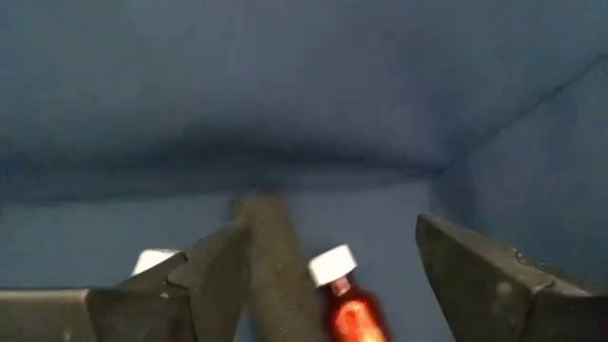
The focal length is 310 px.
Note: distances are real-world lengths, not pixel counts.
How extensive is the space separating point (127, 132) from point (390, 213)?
212 millimetres

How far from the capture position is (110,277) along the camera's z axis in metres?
0.207

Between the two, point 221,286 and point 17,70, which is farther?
point 17,70

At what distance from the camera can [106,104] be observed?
0.164 meters

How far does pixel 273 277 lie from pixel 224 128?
0.110 meters

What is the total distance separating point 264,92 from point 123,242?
5.90 inches

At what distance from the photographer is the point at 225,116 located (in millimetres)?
183

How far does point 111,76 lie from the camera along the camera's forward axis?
15.0 cm

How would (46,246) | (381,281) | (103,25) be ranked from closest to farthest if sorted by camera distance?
1. (103,25)
2. (46,246)
3. (381,281)

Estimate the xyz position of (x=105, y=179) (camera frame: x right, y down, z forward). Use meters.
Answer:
(-0.142, 0.005, 0.217)

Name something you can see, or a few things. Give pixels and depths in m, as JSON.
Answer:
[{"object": "white cap", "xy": [332, 265], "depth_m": 0.235}]

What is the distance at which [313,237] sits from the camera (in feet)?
0.824

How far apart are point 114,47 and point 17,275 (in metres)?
0.169

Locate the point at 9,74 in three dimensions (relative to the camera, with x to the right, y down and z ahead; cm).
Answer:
(-13.8, -4.5, 14.2)

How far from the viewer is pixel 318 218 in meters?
0.257

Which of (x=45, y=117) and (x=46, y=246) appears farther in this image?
(x=46, y=246)

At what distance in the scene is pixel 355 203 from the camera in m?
0.268

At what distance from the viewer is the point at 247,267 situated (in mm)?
94
